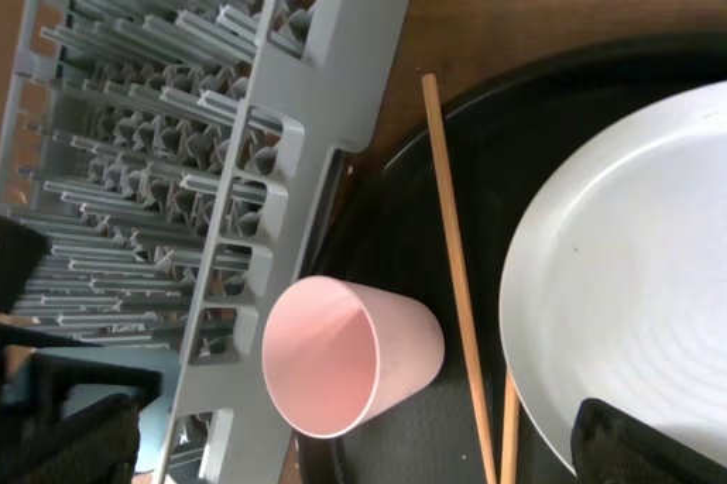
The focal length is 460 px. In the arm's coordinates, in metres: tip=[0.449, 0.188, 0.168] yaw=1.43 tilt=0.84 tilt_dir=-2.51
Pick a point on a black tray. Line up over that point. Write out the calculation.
Black tray: at (405, 463)
Where the gripper would land: (563, 360)
Error right in the image ≈ -0.095 m
Error up in the image ≈ -0.069 m
Image right, in the arm's axes = (cos(yaw), sin(yaw)) = (cos(1.43), sin(1.43)) = (0.140, 0.990)
Image up, in the arm's axes = (-sin(yaw), cos(yaw)) = (-0.990, 0.140)
Move = error right * image right + error up * image up = -0.095 * (0.140, 0.990) + (-0.069) * (-0.990, 0.140) = (0.055, -0.104) m
Target = tip + move = (0.449, 0.188) + (0.055, -0.104) = (0.504, 0.084) m
Distance to move = sqrt(0.055^2 + (-0.104)^2) = 0.118 m
Lined up to begin with (within 0.02 m)? 0.118 >= 0.02, so no
